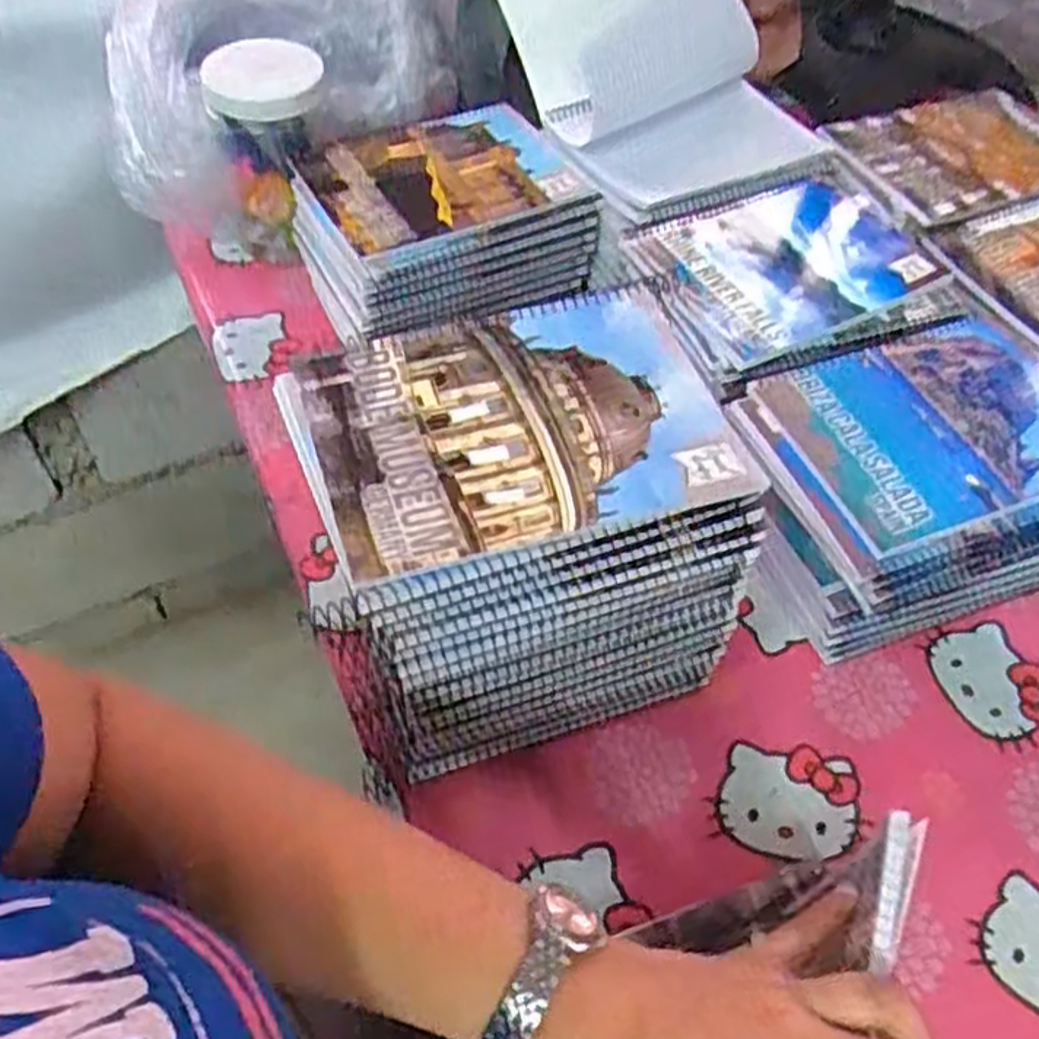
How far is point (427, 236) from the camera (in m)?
0.732
